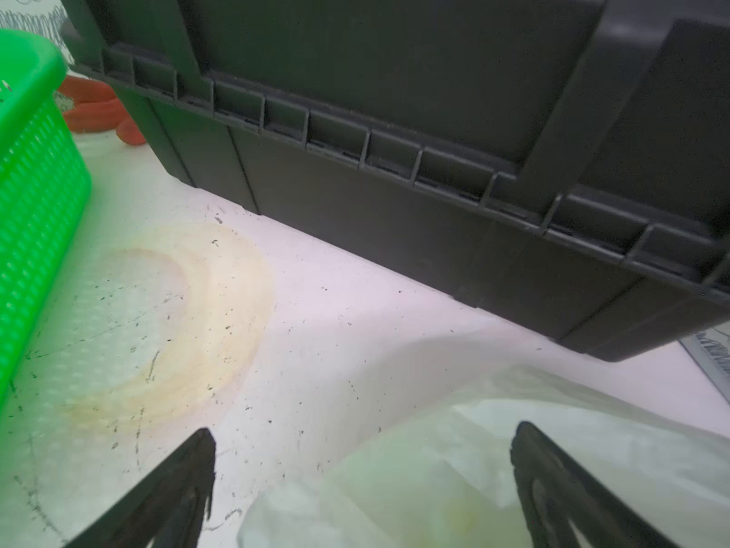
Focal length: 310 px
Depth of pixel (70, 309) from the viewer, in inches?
Approximately 8.1 inches.
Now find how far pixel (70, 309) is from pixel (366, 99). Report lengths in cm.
About 23.2 centimetres.
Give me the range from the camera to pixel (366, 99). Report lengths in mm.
Looks like 139 millimetres.
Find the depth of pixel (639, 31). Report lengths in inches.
I'd estimate 3.5 inches.
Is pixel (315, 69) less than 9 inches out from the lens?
yes
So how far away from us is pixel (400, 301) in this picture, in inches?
Maybe 8.9 inches.
